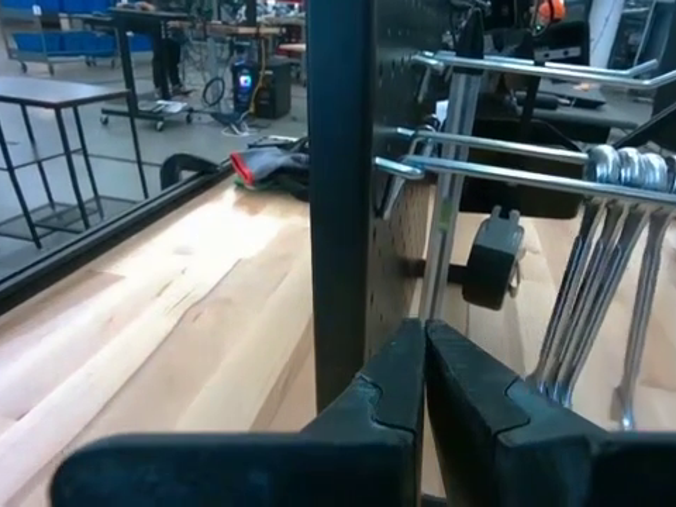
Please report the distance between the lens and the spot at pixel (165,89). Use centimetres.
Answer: Approximately 439.7cm.
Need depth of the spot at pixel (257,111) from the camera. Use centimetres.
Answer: Close to 471.8cm.
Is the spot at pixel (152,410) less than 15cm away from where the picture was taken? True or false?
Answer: false
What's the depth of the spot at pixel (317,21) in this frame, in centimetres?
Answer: About 12.2cm.
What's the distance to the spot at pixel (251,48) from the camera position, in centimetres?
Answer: Maybe 457.2cm.
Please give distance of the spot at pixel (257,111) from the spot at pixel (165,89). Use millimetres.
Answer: roughly 849mm
